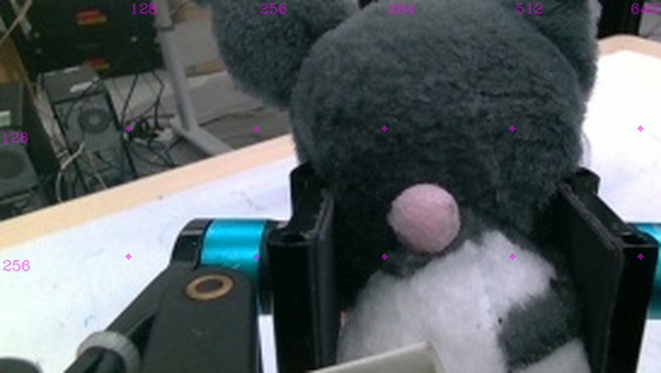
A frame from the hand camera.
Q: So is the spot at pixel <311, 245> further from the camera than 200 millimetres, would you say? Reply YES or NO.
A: NO.
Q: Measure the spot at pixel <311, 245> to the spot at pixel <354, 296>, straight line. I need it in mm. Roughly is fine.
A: 19 millimetres.
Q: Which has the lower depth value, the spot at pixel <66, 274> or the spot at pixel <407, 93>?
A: The spot at pixel <407, 93>.
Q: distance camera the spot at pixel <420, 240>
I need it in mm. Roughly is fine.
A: 83 millimetres.
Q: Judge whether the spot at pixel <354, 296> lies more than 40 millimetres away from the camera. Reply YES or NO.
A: YES.
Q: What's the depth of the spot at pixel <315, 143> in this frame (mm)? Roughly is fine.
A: 93 millimetres.
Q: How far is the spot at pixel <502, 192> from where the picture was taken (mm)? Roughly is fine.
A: 85 millimetres.
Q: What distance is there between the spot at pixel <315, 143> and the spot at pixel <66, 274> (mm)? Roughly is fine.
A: 331 millimetres.
